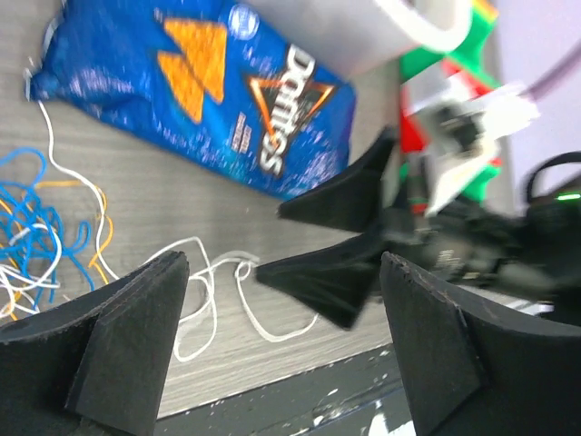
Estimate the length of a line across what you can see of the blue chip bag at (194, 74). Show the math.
Real span ≈ 28.2 cm
Edges: (56, 19), (348, 136)
Apparent span = √((348 - 56)² + (136 - 19)²) = 315 px
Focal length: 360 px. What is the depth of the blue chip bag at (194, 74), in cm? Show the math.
Distance = focal length × real span / apparent span = 360 × 28.2 / 315 = 32.2 cm
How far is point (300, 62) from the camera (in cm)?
36.5
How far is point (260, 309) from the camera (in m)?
0.357
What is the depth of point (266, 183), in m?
0.352
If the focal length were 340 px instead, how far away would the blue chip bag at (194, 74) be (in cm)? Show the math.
Distance = focal length × real span / apparent span = 340 × 28.2 / 315 = 30.4 cm
